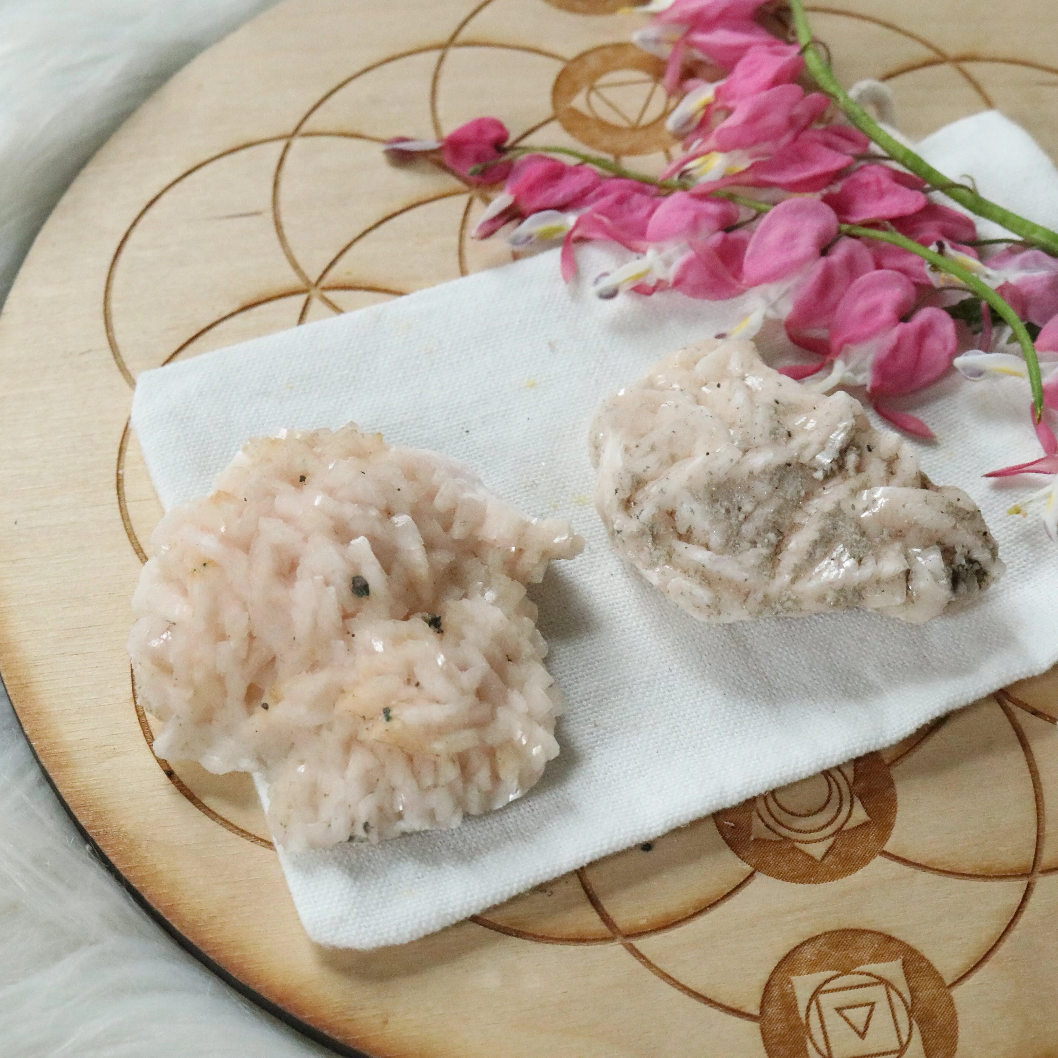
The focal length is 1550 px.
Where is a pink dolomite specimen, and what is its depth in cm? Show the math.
Location: (351, 638)
Edges: (155, 540), (558, 746)
Size in pixels = √((558 − 155)² + (746 − 540)²) = 453 px
Physical size ≈ 7.3 cm
Depth = focal length × physical size ÷ size in pixels = 1550 × 7.3 ÷ 453 = 25.0 cm
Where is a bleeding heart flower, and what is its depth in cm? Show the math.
Location: (734, 88)
Edges: (667, 127), (799, 51)
Size in pixels = √((799 − 667)² + (127 − 51)²) = 152 px
Physical size ≈ 3.0 cm
Depth = focal length × physical size ÷ size in pixels = 1550 × 3.0 ÷ 152 = 30.6 cm
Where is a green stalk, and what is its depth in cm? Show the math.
Location: (856, 233)
Edges: (513, 148), (1034, 347)
Size in pixels = √((1034 − 513)² + (347 − 148)²) = 558 px
Physical size ≈ 10.1 cm
Depth = focal length × physical size ÷ size in pixels = 1550 × 10.1 ÷ 558 = 28.1 cm
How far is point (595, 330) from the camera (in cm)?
29.4
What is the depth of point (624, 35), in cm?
33.0
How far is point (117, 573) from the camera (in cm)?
27.5
